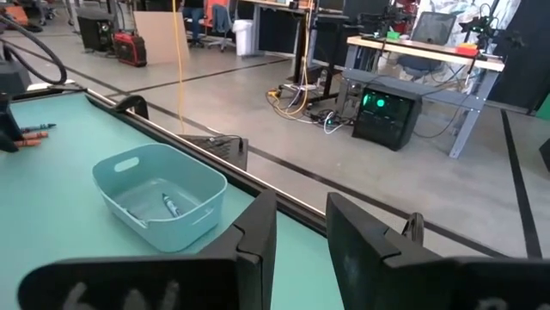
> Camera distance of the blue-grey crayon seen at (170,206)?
Roughly 36.3 centimeters.
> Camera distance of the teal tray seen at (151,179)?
Roughly 40.1 centimeters.
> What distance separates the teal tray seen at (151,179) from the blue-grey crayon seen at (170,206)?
I get 6.5 centimeters.
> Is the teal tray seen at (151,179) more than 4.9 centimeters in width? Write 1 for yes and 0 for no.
1
